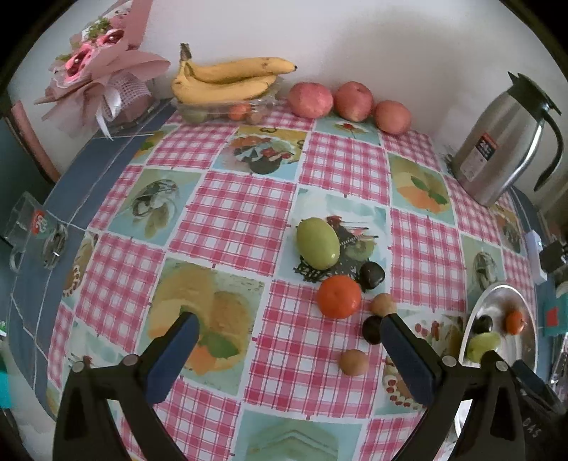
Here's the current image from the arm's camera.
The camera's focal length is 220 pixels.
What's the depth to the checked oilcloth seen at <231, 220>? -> Somewhere near 235 millimeters.
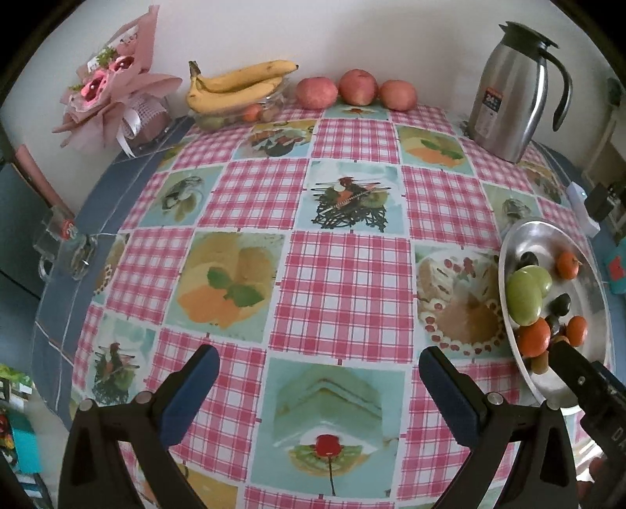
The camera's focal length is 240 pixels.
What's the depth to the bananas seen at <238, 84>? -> Somewhere near 321 millimeters.
